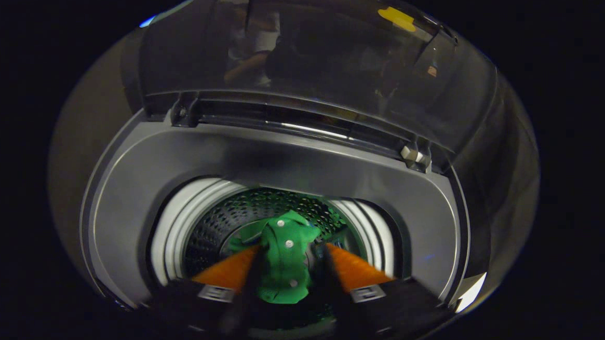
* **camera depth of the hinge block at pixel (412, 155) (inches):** 5.7
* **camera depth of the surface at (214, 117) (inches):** 5.4
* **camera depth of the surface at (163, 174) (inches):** 5.2
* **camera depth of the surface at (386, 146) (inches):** 6.0
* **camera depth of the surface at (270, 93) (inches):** 4.8
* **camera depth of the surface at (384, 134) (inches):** 5.7
